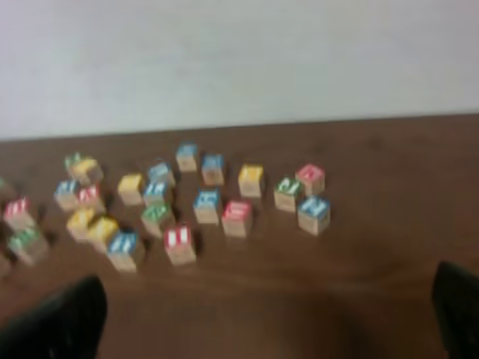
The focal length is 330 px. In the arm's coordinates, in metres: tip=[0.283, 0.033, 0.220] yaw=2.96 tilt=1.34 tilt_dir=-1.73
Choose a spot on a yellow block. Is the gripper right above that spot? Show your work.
Yellow block: at (250, 174)
Spot straight below the gripper: below the image
Error right in the image ≈ -0.036 m
Error up in the image ≈ 0.309 m
Image right, in the arm's axes = (cos(yaw), sin(yaw)) = (cos(2.96), sin(2.96)) = (-0.984, 0.181)
Image up, in the arm's axes = (-sin(yaw), cos(yaw)) = (-0.181, -0.984)
Move = error right * image right + error up * image up = -0.036 * (-0.984, 0.181) + 0.309 * (-0.181, -0.984) = (-0.021, -0.311) m
Target = tip + move = (0.283, 0.033) + (-0.021, -0.311) = (0.262, -0.278) m
Length of the move = sqrt((-0.021)^2 + (-0.311)^2) = 0.312 m
Lined up (within 0.02 m)? 0.312 >= 0.02, so no
